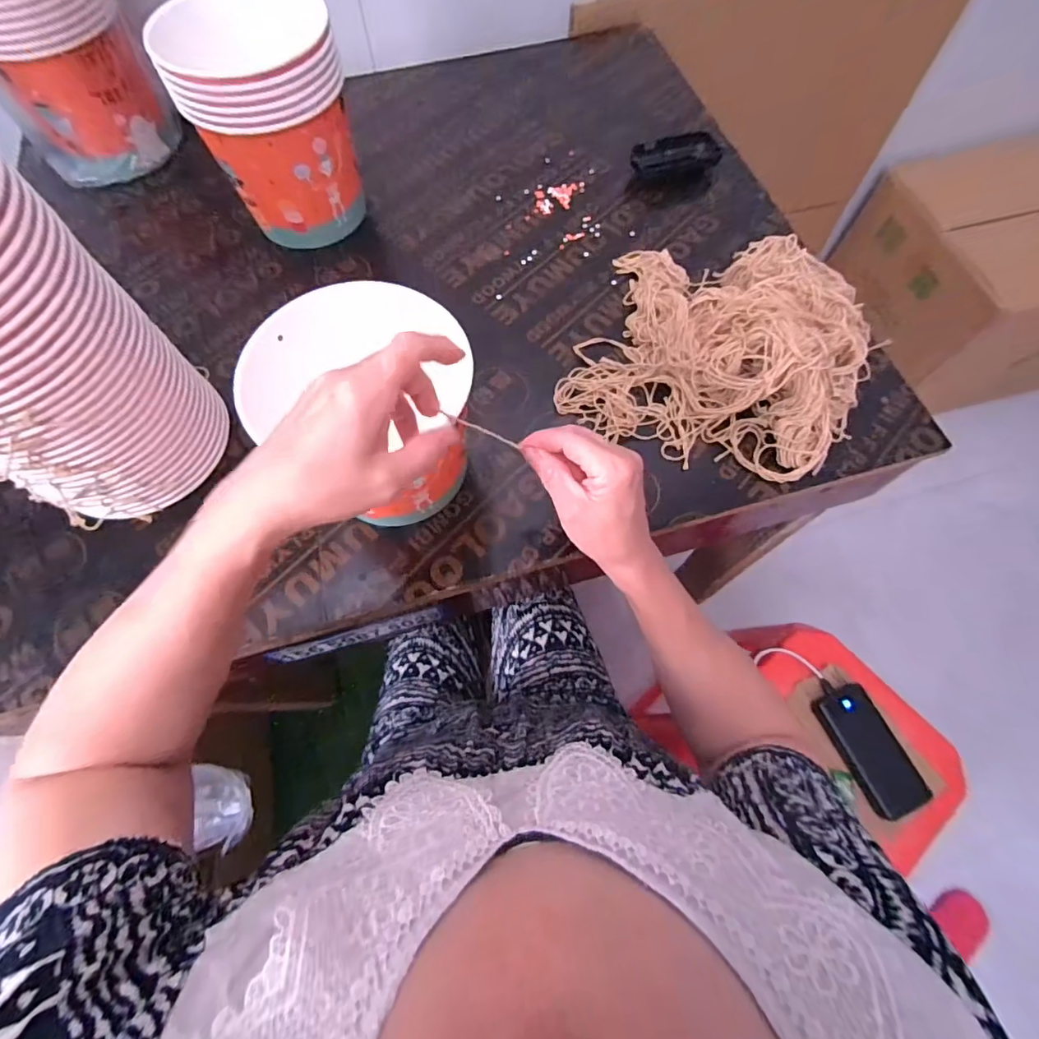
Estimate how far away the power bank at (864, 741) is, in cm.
65.1
